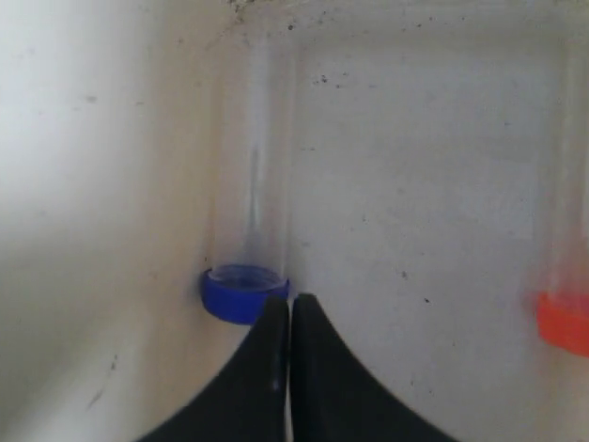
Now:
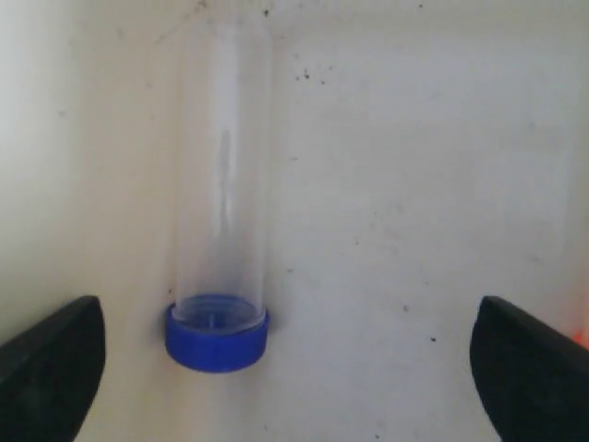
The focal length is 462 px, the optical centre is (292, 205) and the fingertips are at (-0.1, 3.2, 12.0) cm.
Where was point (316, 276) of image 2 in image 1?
[328, 248]
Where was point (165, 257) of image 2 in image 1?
[204, 231]
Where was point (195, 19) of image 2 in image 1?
[234, 30]
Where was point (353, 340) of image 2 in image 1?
[359, 300]
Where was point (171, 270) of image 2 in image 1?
[207, 244]
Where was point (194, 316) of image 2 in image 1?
[228, 279]
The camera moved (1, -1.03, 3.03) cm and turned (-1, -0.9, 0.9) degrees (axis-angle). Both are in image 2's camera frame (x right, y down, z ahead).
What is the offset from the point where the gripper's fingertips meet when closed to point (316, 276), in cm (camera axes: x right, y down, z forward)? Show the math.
Match in image 1: (328, 248)
Lens distortion: small
With the camera's turn undone = (328, 248) rotated by (1, 0.9, -0.9) degrees = (336, 239)
Shift in y = 239 - 276 = -37 px
Pixels from centre = 239 - 205 = 34 px
Depth = (focal length * move down - pixels from centre * move ahead) / shift = (462 * (-1.03) - 34 * 3.03) / (-37) = (-475.86 - 103.02) / (-37) = -578.88 / (-37) = 15.6 cm
Right of the camera = (x - centre x) * depth / focal length = (316 - 292) * 15.6 / 462 = 0.8 cm
Down from the camera = (y - centre y) * depth / focal length = (276 - 205) * 15.6 / 462 = 2.4 cm
Offset = (right, down, depth) - fingertips = (0.8, 2.4, 15.6) - (-0.1, 3.2, 12.0) = (0.9, -0.8, 3.6) cm
Between the fingers? no
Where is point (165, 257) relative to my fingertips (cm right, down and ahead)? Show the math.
Match in image 1: (204, 231)
Lens distortion: small
With the camera's turn undone = (204, 231) rotated by (1, 0.9, -0.9) degrees = (212, 224)
Shift in x = 212 - 165 = 47 px
Pixels from centre = 212 - 292 = -80 px
Depth = (focal length * move right - pixels from centre * move ahead) / shift = (462 * 1 - (-80) * 3.03) / 47 = (462 - (-242.4)) / 47 = 704.4 / 47 = 15.0 cm
Right of the camera = (x - centre x) * depth / focal length = (165 - 292) * 15.0 / 462 = -4.1 cm
Down from the camera = (y - centre y) * depth / focal length = (257 - 205) * 15.0 / 462 = 1.7 cm
Offset = (right, down, depth) - fingertips = (-4.1, 1.7, 15.0) - (-0.1, 3.2, 12.0) = (-4.0, -1.5, 3.0) cm
Between the fingers? no
